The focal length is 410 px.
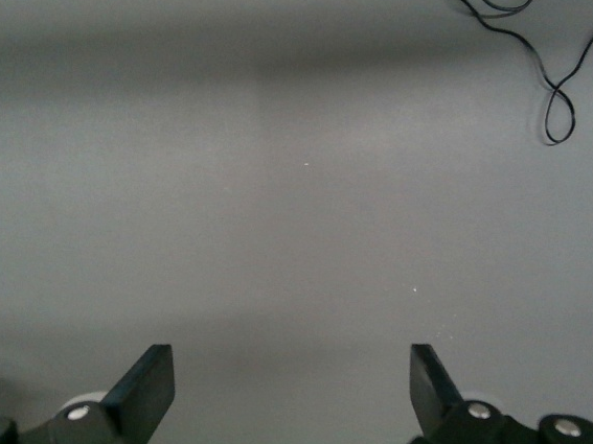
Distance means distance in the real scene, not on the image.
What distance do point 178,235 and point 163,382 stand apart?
17.87 inches

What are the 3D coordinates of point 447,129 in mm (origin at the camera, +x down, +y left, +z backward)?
(-126, -204, -538)

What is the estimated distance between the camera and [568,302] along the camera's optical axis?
0.54m

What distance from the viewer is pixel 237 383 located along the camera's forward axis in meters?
0.59

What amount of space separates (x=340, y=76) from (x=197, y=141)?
0.714 ft

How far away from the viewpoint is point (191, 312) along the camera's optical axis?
0.59 m

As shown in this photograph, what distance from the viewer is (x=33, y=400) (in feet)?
2.05

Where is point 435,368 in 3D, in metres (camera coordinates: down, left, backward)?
(0.047, -0.044, -0.128)

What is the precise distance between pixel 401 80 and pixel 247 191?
0.26 metres

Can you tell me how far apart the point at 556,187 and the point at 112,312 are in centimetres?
65.1

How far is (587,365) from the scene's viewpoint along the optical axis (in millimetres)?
546

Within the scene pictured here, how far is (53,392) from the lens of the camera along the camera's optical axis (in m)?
0.62

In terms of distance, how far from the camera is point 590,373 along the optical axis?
546 millimetres

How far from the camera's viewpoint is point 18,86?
1.925 feet

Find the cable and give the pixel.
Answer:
[557, 87]

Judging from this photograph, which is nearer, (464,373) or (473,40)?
(473,40)

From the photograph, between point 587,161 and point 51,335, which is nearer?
point 587,161

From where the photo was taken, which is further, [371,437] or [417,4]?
[371,437]
